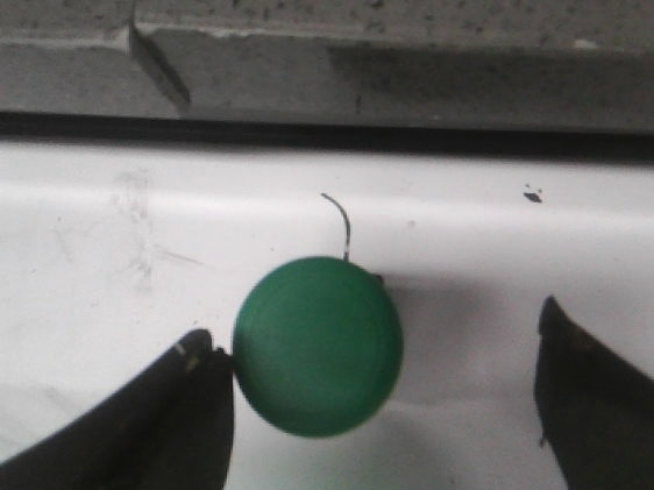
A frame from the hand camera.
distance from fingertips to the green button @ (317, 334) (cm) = 1.9
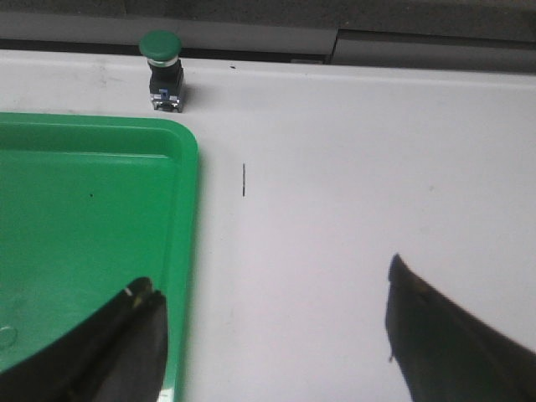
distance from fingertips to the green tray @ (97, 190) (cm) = 30.2
